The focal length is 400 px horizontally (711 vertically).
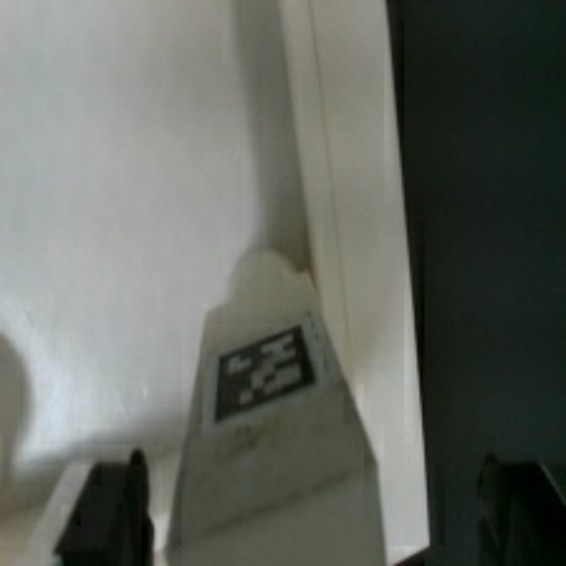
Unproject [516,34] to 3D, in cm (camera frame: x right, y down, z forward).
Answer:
(8.1, -4.9, 14.2)

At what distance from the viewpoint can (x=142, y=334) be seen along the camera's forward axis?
0.142 m

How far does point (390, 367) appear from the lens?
0.416 feet

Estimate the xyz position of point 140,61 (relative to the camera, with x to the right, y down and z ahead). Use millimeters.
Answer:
(-48, -40, 131)

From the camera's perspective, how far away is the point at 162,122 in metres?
0.134

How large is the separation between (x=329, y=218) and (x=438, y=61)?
0.182ft

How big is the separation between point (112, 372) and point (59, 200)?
0.123ft

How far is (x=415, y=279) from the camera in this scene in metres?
0.150

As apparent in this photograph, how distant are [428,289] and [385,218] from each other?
40 millimetres

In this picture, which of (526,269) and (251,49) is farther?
(526,269)

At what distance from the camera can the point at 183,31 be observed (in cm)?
13.1

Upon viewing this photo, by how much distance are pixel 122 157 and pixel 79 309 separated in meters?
0.034

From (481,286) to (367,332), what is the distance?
5.7 centimetres

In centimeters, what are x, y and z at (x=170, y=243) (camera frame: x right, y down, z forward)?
(-4.1, -0.7, 13.9)

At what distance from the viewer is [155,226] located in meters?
0.138

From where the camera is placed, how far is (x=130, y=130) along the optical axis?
0.438ft

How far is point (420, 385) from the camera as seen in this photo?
15.7 centimetres

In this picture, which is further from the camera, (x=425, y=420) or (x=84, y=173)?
(x=425, y=420)

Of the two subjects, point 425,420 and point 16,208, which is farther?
point 425,420

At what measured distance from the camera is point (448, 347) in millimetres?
155

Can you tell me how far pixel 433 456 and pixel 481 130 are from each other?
0.073 m
